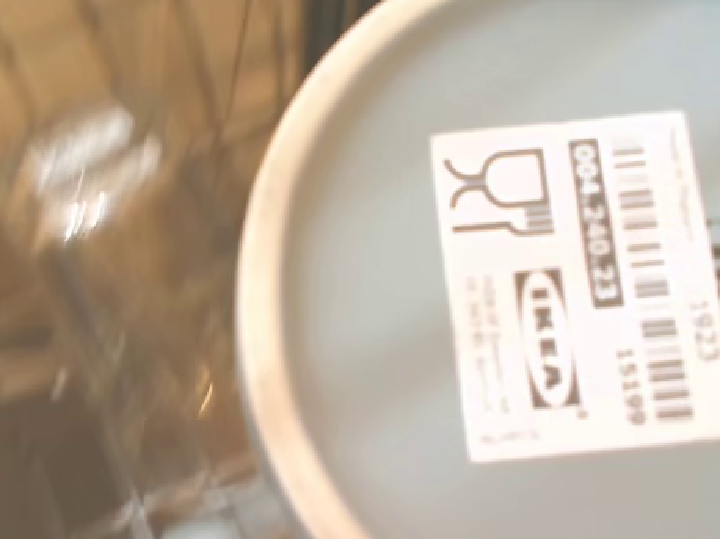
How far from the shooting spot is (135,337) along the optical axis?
0.326 metres

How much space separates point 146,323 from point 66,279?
31 mm

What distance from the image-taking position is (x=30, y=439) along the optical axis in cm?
40.7

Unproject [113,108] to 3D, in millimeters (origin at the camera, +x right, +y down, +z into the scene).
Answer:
(-80, -52, 310)

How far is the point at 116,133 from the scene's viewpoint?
306mm

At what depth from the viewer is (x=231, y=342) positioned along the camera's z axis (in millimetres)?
342

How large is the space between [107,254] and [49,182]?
0.029 meters

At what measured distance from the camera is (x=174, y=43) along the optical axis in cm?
36.2

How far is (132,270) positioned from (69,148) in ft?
0.144

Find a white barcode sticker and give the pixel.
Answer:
(596, 279)

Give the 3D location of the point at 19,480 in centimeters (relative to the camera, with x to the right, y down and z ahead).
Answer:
(-14.5, 9.0, 40.0)

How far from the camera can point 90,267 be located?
30.9cm

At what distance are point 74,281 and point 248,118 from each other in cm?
13.9

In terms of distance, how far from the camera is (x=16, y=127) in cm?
36.0

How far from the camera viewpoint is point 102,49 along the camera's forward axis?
0.347 metres
